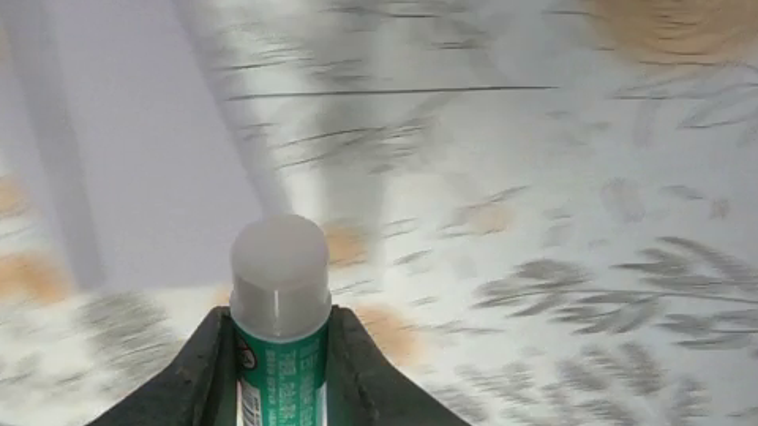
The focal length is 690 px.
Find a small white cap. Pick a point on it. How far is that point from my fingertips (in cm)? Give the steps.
Where the fingertips would meet: pixel (282, 319), depth ≈ 14.9 cm
Small white cap: pixel (281, 283), depth ≈ 11.7 cm
Ahead = object depth - fingertip depth = 11.7 - 14.9 = -3.2 cm
Right of the fingertips ≈ 0.0 cm
Down from the fingertips ≈ -1.0 cm
Distance = √(ahead² + right² + down²) = √((-3.2)² + 0.0² + (-1.0)²) = 3.4 cm
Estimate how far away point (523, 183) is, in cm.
18.8
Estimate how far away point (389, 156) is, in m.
0.201
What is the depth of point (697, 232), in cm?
17.6
